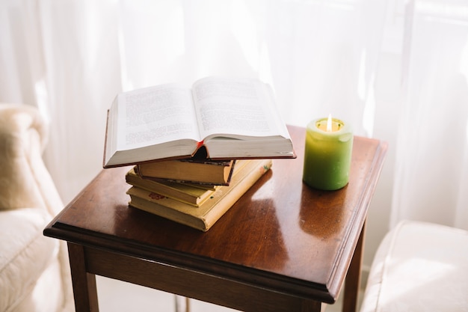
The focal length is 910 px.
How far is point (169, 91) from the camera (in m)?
1.409
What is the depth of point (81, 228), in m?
1.322
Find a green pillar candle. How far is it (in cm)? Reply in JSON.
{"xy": [327, 153], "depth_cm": 137.1}
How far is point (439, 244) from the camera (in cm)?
155.4
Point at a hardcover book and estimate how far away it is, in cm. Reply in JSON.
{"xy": [196, 123], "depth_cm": 132.3}
